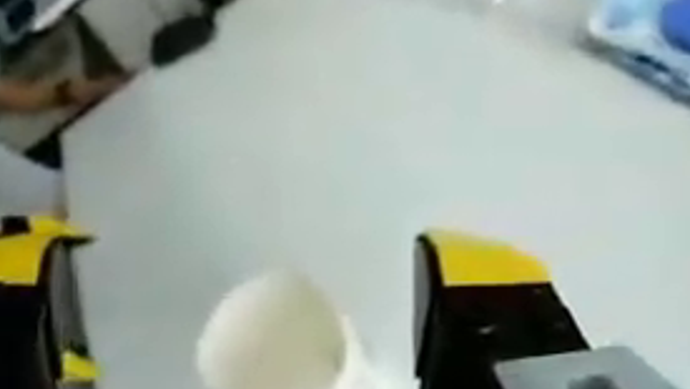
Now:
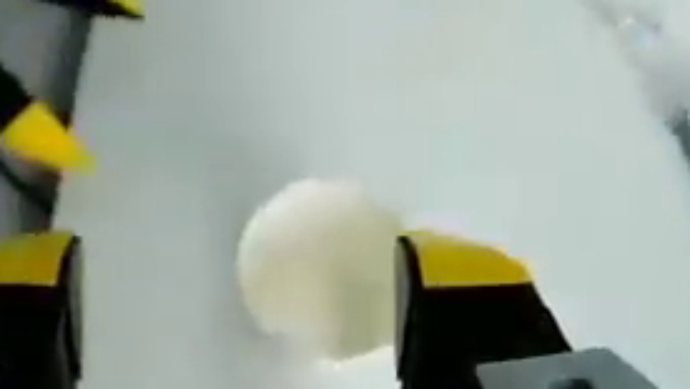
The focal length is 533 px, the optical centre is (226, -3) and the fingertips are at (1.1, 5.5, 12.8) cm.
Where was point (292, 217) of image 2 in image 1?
[234, 324]
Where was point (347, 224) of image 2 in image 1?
[284, 309]
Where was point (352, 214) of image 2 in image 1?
[284, 299]
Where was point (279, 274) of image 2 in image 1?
[251, 373]
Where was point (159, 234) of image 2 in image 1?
out of view
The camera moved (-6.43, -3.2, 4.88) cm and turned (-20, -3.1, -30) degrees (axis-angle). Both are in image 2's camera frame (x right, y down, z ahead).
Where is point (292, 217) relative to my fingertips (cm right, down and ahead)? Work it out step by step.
Match in image 1: (234, 324)
Lens distortion: too large to triangulate
Depth ≈ 19.3 cm
Right of the camera ≈ 2.5 cm
Down from the camera ≈ 8.5 cm
From the fingertips = (right, down, depth) − fingertips = (2.5, 8.5, 19.3) − (1.1, 5.5, 12.8) = (1.4, 3.0, 6.5) cm
Between the fingers? no
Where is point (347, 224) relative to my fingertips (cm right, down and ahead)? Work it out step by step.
Match in image 1: (284, 309)
Lens distortion: too large to triangulate
Depth ≈ 19.2 cm
Right of the camera ≈ 4.7 cm
Down from the camera ≈ 8.9 cm
From the fingertips = (right, down, depth) − fingertips = (4.7, 8.9, 19.2) − (1.1, 5.5, 12.8) = (3.6, 3.4, 6.4) cm
Between the fingers? no
